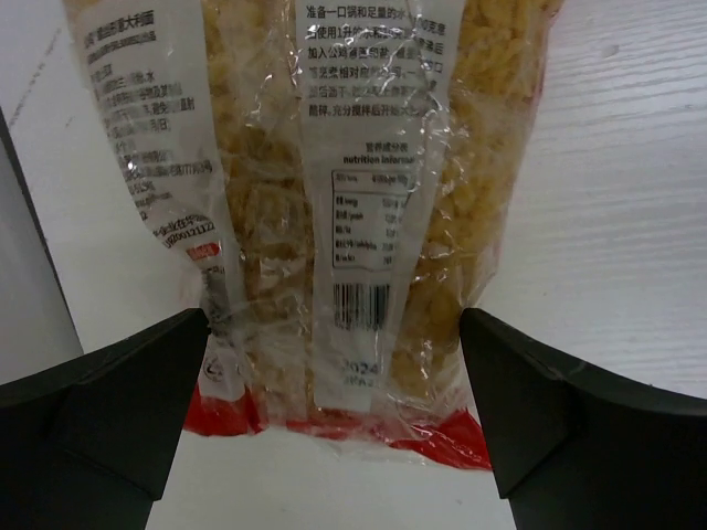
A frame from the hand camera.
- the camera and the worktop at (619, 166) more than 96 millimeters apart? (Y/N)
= Y
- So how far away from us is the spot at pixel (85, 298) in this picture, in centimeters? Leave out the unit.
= 22.6
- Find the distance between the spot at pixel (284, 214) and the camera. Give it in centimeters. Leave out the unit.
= 12.0
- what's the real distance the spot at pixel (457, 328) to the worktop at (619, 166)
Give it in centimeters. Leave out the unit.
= 8.3
